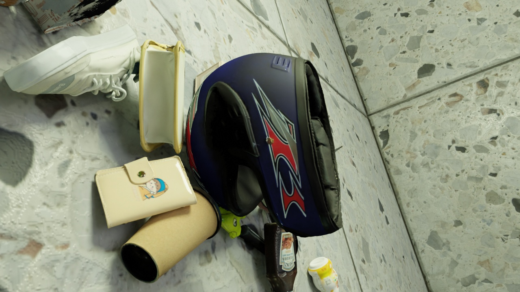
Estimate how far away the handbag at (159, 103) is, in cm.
59.6
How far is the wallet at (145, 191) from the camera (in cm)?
49.3
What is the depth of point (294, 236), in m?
0.869
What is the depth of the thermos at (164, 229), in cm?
51.7
